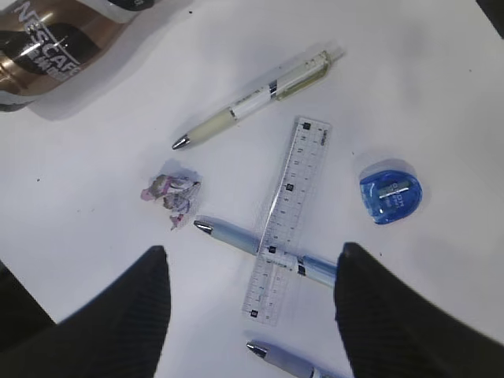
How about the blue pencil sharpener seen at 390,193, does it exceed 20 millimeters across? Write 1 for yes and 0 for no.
1
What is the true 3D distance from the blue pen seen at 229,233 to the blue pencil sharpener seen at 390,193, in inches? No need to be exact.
About 5 inches apart.
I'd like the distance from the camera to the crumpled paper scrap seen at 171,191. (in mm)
Depth: 288 millimeters.
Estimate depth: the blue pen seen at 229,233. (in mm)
Its depth is about 302 millimeters.
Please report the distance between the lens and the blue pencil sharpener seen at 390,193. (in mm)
It's roughly 285 millimeters from the lens.
